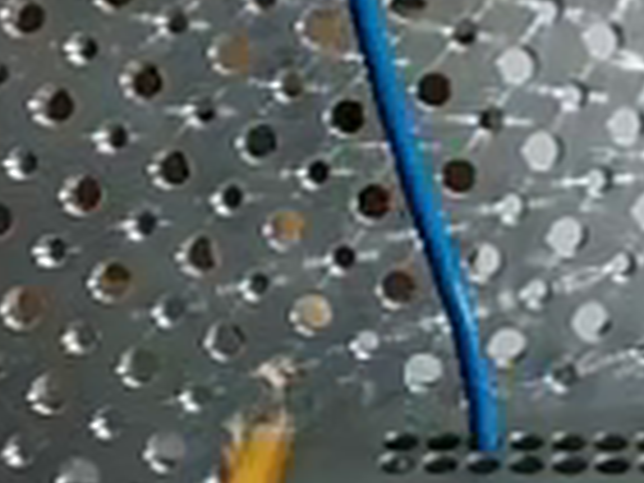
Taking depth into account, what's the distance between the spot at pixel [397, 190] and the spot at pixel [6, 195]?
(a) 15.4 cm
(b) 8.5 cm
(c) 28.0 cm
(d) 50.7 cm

b

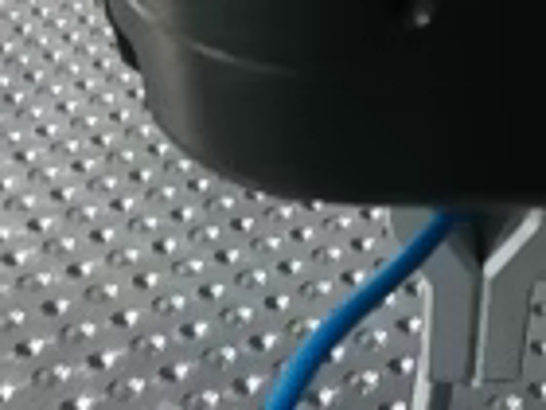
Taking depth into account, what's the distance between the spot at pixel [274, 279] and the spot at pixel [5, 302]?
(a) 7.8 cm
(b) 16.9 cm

a

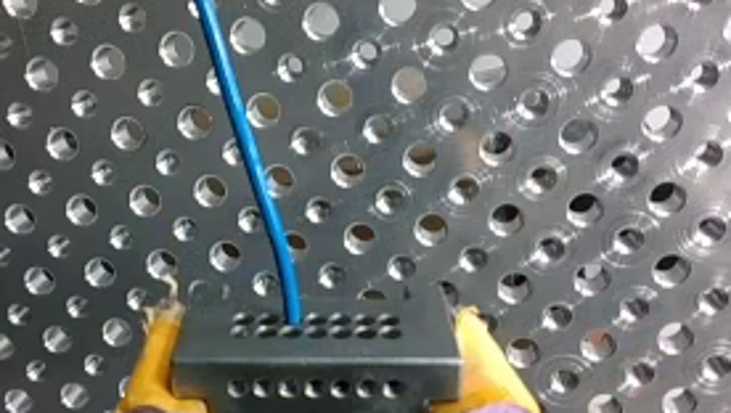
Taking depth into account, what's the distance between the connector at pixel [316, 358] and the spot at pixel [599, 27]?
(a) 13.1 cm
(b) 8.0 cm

a

